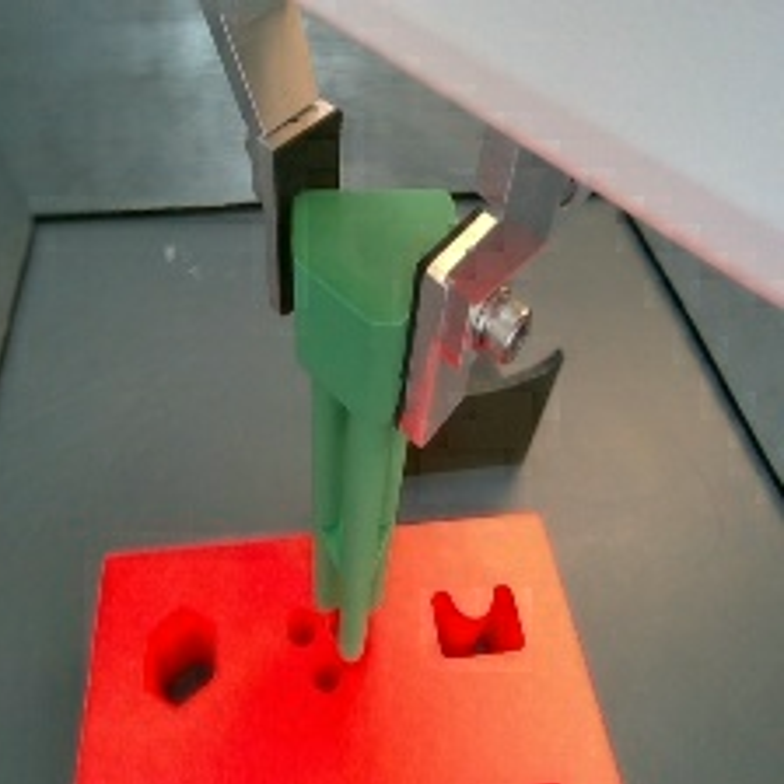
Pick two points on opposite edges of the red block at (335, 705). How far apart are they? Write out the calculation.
Actual size: about 22.8 cm
Edge pixels: (89, 705), (596, 705)
Apparent size = 596 - 89 = 507 px
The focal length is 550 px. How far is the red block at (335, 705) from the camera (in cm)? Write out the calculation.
Distance from the camera = focal length * actual size / apparent size = 550 * 22.8 / 507 = 24.7 cm
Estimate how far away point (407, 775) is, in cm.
23.1
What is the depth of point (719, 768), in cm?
28.4
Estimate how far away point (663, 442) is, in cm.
38.6
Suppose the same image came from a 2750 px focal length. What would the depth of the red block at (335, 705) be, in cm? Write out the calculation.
Distance from the camera = focal length * actual size / apparent size = 2750 * 22.8 / 507 = 123.7 cm
